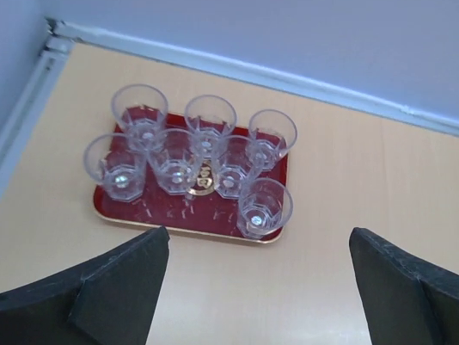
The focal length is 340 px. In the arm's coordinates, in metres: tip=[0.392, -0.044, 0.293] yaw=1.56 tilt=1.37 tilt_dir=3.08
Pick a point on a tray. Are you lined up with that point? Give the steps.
Tray: pixel (204, 214)
Where the gripper would land if it went straight down: (211, 319)
Offset right in the picture ~ -0.018 m
Offset up in the picture ~ 0.127 m
Picture right, in the arm's axes = (cos(yaw), sin(yaw)) = (cos(1.56), sin(1.56)) = (0.011, 1.000)
Picture up, in the arm's axes = (-sin(yaw), cos(yaw)) = (-1.000, 0.011)
Move = offset right * picture right + offset up * picture up = -0.018 * (0.011, 1.000) + 0.127 * (-1.000, 0.011) = (-0.127, -0.017) m
Target = tip + move = (0.392, -0.044) + (-0.127, -0.017) = (0.265, -0.061) m
Length of the move = sqrt((-0.127)**2 + (-0.017)**2) = 0.128 m
Lined up (within 0.02 m)? 0.128 >= 0.02, so no
